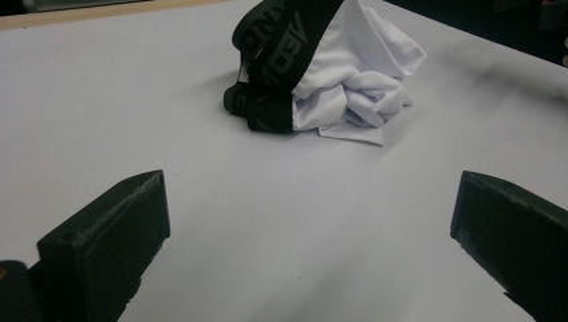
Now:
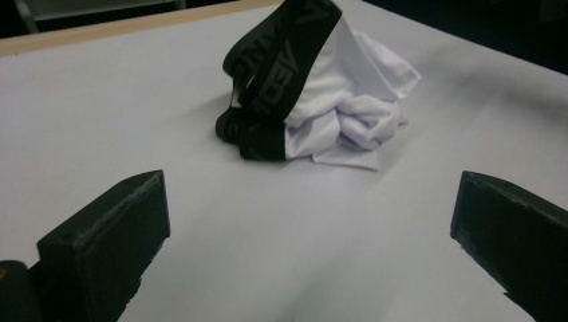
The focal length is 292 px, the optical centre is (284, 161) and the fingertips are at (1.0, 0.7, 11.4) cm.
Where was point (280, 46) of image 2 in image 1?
[290, 17]
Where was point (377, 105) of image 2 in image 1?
[383, 80]
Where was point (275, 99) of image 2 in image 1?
[284, 69]
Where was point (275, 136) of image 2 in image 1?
[282, 107]
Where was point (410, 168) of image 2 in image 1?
[415, 145]
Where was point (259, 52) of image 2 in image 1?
[268, 24]
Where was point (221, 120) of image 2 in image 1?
[229, 92]
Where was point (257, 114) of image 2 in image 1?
[266, 85]
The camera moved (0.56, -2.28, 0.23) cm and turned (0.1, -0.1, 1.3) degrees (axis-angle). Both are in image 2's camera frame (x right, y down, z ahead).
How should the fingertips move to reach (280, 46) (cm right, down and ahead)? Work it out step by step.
Match in image 1: (290, 17)
Lens distortion: small
Corrected for the turn = (290, 17) rotated by (-0.1, 0.1, -1.3) degrees = (287, 18)
Disparity in y = 18 - 46 = -28 px
Pixels from centre = 18 - 161 = -143 px
Depth = (focal length * move down - pixels from centre * move ahead) / disparity = (292 * (-2.28) - (-143) * 0.23) / (-28) = (-665.76 - (-32.89)) / (-28) = -632.87 / (-28) = 22.6 cm
Right of the camera = (x - centre x) * depth / focal length = (280 - 284) * 22.6 / 292 = -0.3 cm
Down from the camera = (y - centre y) * depth / focal length = (46 - 161) * 22.6 / 292 = -8.9 cm
From the fingertips = (right, down, depth) - fingertips = (-0.3, -8.9, 22.6) - (1.0, 0.7, 11.4) = (-1.3, -9.6, 11.2) cm
Is that point where the fingertips would close? no
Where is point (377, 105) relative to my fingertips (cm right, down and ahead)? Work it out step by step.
Match in image 1: (383, 80)
Lens distortion: small
Corrected for the turn = (383, 80) rotated by (-0.1, 0.1, -1.3) degrees = (382, 78)
Disparity in y = 78 - 105 = -27 px
Pixels from centre = 78 - 161 = -83 px
Depth = (focal length * move down - pixels from centre * move ahead) / disparity = (292 * (-2.28) - (-83) * 0.23) / (-27) = (-665.76 - (-19.09)) / (-27) = -646.67 / (-27) = 24.0 cm
Right of the camera = (x - centre x) * depth / focal length = (377 - 284) * 24.0 / 292 = 7.6 cm
Down from the camera = (y - centre y) * depth / focal length = (105 - 161) * 24.0 / 292 = -4.6 cm
From the fingertips = (right, down, depth) - fingertips = (7.6, -4.6, 24.0) - (1.0, 0.7, 11.4) = (6.6, -5.3, 12.6) cm
Is that point where the fingertips would close? no
